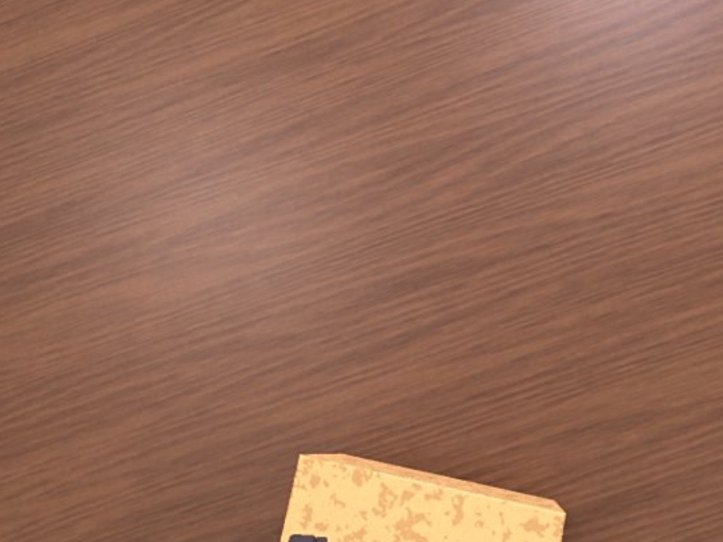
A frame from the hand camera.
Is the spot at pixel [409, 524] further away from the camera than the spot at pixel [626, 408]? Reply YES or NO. NO
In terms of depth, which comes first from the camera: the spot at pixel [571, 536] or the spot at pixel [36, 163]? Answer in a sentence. Of the two, the spot at pixel [571, 536] and the spot at pixel [36, 163], the one nearest the camera is the spot at pixel [571, 536].
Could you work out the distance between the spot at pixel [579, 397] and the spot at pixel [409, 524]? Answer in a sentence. A string stretched from the spot at pixel [579, 397] to the spot at pixel [409, 524] would measure 0.102 metres.
